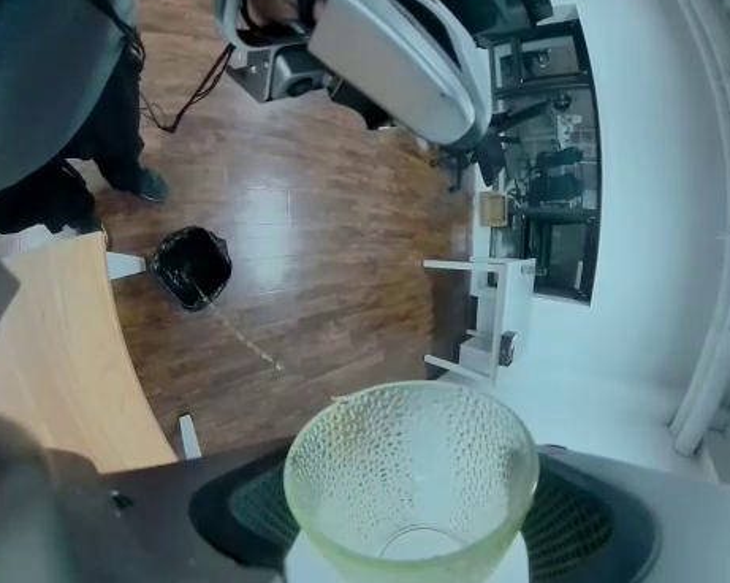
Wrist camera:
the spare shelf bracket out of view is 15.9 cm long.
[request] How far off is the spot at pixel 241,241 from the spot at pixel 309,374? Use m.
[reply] 0.7
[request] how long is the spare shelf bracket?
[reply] 15.9 cm
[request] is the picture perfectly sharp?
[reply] no, it's a bit soft and blurry
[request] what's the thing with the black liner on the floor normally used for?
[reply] it's normally used for throwing away trash.
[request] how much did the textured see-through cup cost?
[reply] i can't tell its price from a photo.
